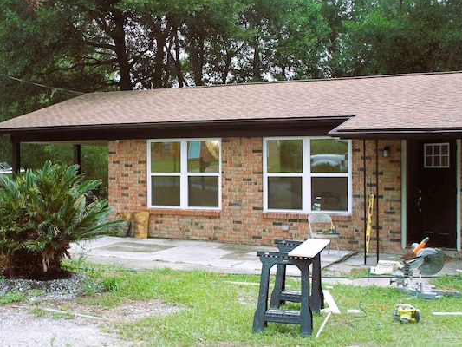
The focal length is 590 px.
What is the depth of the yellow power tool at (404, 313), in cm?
593.8
